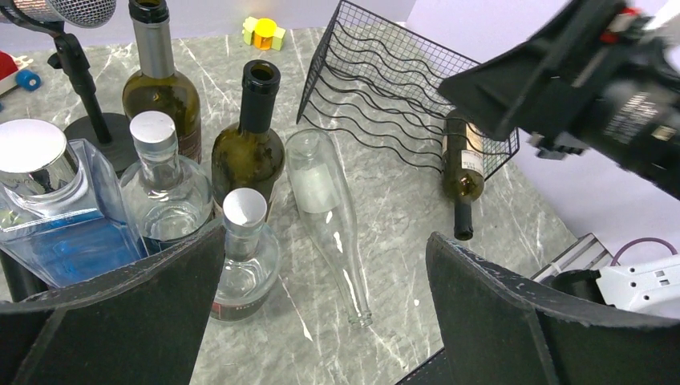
Seen from the wrist camera, if the arm fetches the dark green wine bottle located at (248, 154) and brings it back to the gripper's starting point, is the trip out a move to the left?
Options: yes | no
yes

In the camera's view, which way, right or left, should the dark green wine bottle located at (248, 154) be pushed to move it toward the gripper?
Options: left | right
right

Suppose the image is cut in two down the middle and only the left piece is saved. Is the silver cap located at (38, 160) in the saved piece?
Options: no | yes
yes

